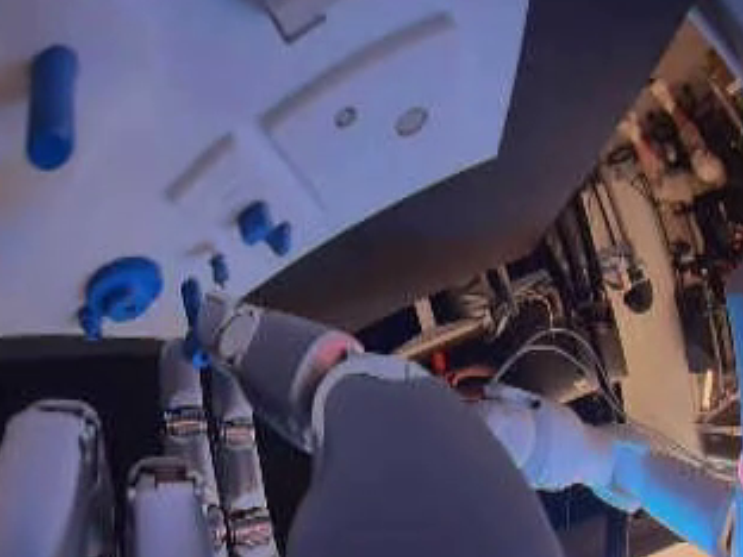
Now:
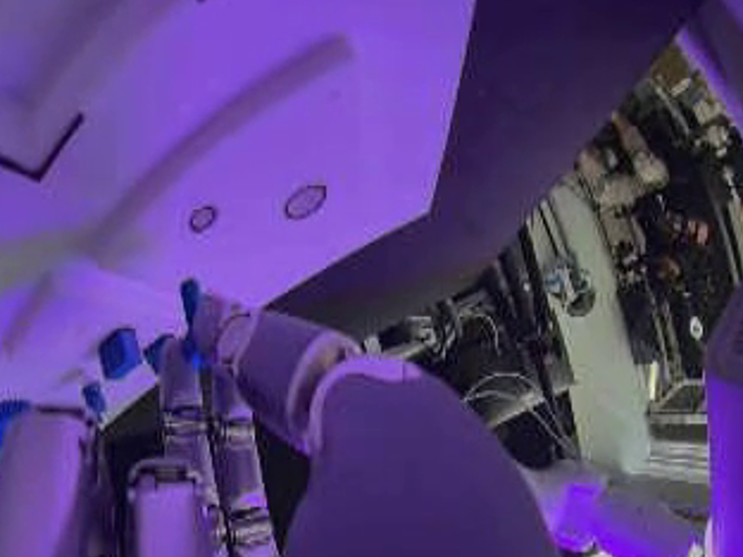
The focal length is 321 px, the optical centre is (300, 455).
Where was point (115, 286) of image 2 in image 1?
[270, 160]
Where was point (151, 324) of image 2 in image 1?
[280, 207]
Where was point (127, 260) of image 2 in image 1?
[288, 138]
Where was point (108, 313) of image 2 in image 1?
[257, 184]
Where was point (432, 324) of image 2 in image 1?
[487, 305]
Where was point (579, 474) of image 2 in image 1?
[629, 435]
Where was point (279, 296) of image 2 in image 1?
[373, 215]
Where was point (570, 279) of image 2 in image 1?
[627, 270]
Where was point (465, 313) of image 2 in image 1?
[522, 293]
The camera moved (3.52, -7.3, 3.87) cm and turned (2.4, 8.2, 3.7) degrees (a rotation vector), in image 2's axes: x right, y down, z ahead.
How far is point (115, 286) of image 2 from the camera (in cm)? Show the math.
Match in image 1: (270, 160)
Lens distortion: too large to triangulate
Estimated depth: about 12.8 cm
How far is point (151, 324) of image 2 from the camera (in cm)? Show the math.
Match in image 1: (280, 207)
Lens distortion: too large to triangulate
Estimated depth: about 17.4 cm
